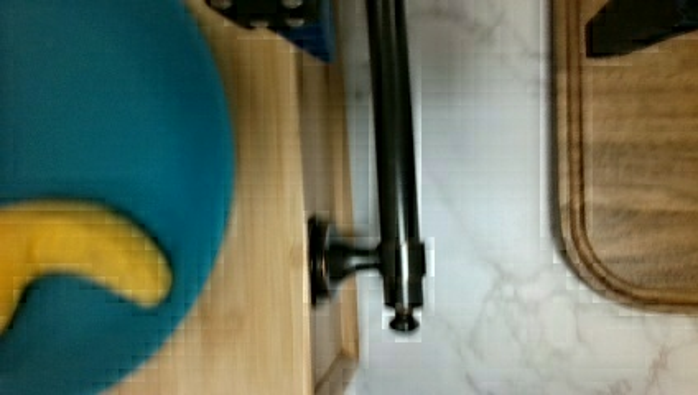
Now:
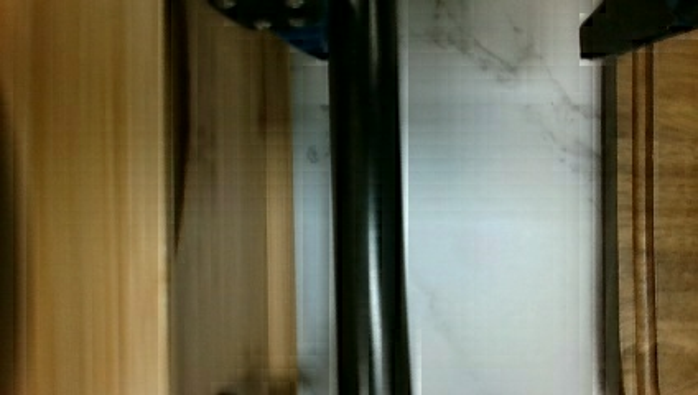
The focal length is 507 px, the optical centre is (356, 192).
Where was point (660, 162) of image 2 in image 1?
[586, 85]
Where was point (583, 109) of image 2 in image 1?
[538, 56]
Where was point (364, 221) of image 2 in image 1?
[392, 115]
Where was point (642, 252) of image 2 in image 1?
[575, 145]
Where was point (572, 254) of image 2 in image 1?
[532, 151]
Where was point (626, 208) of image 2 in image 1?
[563, 116]
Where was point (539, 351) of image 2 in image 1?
[511, 215]
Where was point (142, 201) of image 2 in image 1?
[288, 98]
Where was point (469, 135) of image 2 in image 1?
[463, 77]
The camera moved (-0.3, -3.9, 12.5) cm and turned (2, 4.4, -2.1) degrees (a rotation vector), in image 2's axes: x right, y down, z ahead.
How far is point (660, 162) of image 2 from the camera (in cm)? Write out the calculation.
Match in image 1: (586, 85)
Lens distortion: small
With the camera's turn undone = (586, 85) rotated by (-2, -4.4, 2.1) degrees = (543, 114)
Disparity in x = 543 − 660 = -117 px
Pixels from centre = 543 − 356 = 187 px
Depth = (focal length × move right − pixels from centre × move ahead) ÷ disparity = (507 × (-0.3) − 187 × 12.5) ÷ (-117) = (-152.1 − 2337.5) ÷ (-117) = -2489.6 ÷ (-117) = 21.3 cm
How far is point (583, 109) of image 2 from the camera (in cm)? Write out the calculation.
Match in image 1: (538, 56)
Lens distortion: small
With the camera's turn undone = (538, 56) rotated by (-2, -4.4, 2.1) degrees = (498, 84)
Disparity in x = 498 − 583 = -85 px
Pixels from centre = 498 − 356 = 142 px
Depth = (focal length × move right − pixels from centre × move ahead) ÷ disparity = (507 × (-0.3) − 142 × 12.5) ÷ (-85) = (-152.1 − 1775) ÷ (-85) = -1927.1 ÷ (-85) = 22.7 cm
